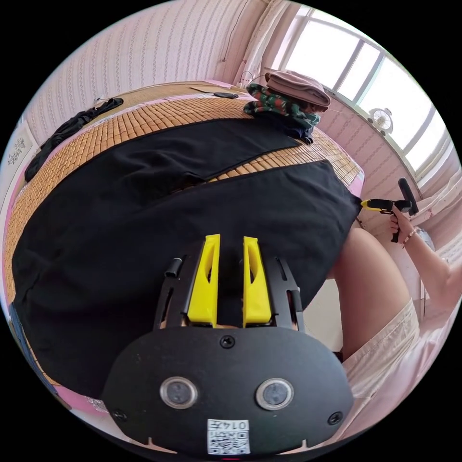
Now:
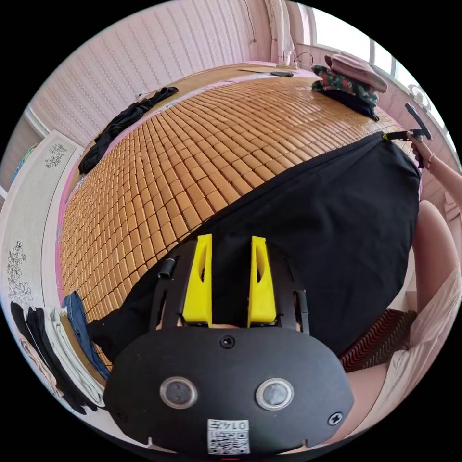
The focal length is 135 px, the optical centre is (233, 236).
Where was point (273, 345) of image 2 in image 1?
on the gripper
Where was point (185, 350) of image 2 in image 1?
on the gripper
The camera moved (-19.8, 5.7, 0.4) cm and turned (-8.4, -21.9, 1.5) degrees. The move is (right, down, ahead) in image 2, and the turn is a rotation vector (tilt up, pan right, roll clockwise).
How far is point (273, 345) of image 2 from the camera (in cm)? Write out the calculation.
Match in image 1: it moves with the camera, so can't triangulate
Estimated depth ≈ 4.4 cm
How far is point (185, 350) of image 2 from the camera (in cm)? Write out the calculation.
Match in image 1: it moves with the camera, so can't triangulate
Estimated depth ≈ 4.2 cm
